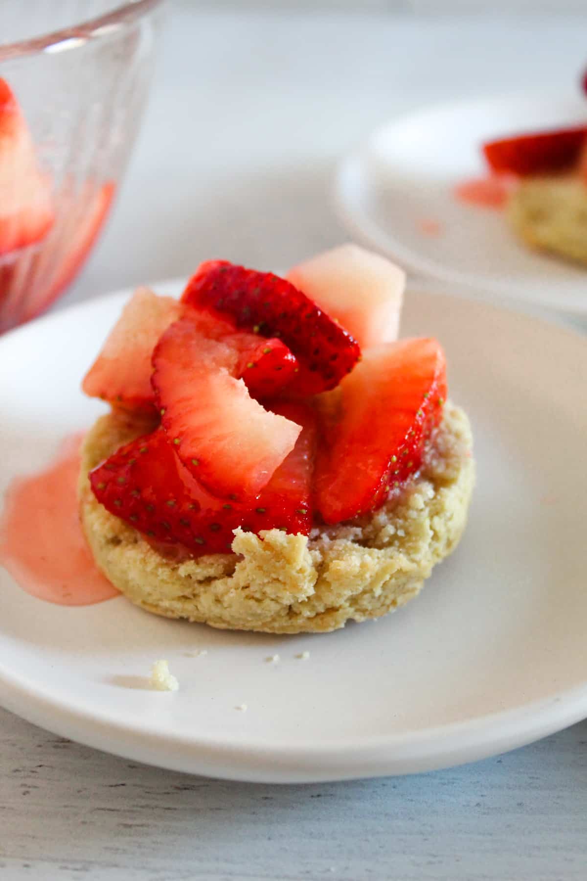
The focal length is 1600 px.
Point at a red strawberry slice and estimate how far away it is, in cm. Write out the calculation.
Location: (193, 508)
Opposite edges: (95, 494), (310, 491)
Size in the image = sqrt((310 - 95)^2 + (494 - 491)^2) = 215 px
Actual size ≈ 3.8 cm
Distance = focal length * actual size / size in the image = 1600 * 3.8 / 215 = 28.3 cm
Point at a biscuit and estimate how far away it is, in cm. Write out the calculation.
Location: (290, 561)
Opposite edges: (98, 564), (460, 535)
Size in the image = sqrt((460 - 98)^2 + (564 - 535)^2) = 363 px
Actual size ≈ 6.4 cm
Distance = focal length * actual size / size in the image = 1600 * 6.4 / 363 = 28.2 cm
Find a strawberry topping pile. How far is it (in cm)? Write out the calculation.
Location: (265, 402)
Opposite edges: (91, 473), (437, 343)
Size in the image = sqrt((437 - 91)^2 + (473 - 343)^2) = 370 px
Actual size ≈ 6.7 cm
Distance = focal length * actual size / size in the image = 1600 * 6.7 / 370 = 29.0 cm
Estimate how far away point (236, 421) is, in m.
0.277
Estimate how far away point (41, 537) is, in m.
0.301
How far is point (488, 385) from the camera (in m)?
0.346
